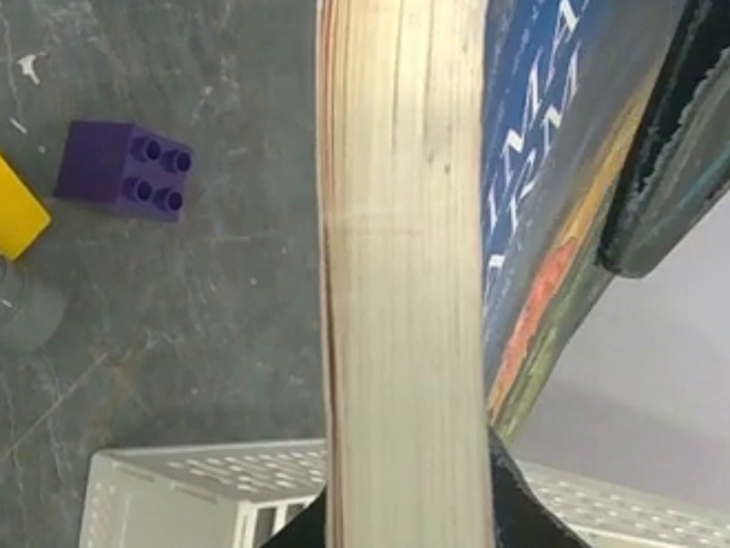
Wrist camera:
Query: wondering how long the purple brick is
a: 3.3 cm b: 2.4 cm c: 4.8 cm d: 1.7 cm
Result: c
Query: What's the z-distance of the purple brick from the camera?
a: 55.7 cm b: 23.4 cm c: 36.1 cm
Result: c
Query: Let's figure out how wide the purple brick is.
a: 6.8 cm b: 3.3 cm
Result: b
